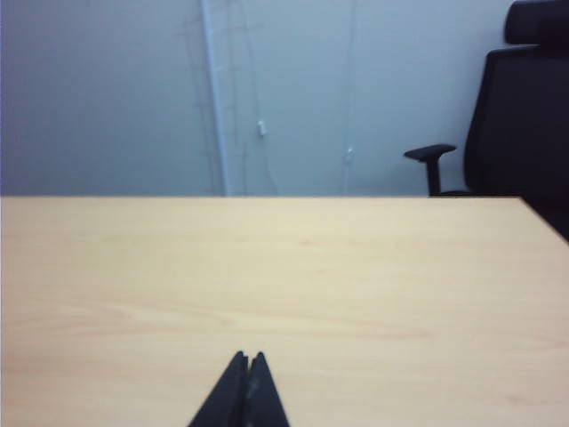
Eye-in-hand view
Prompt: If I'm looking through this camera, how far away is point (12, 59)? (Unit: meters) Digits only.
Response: 1.805

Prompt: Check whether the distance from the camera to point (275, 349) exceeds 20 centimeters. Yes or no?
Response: yes

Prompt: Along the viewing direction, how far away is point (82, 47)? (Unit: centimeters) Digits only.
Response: 176.6

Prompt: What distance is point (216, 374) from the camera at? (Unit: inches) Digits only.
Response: 13.9

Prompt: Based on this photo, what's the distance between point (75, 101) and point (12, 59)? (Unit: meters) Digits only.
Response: 0.316

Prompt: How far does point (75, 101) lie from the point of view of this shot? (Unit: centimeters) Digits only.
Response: 187.1

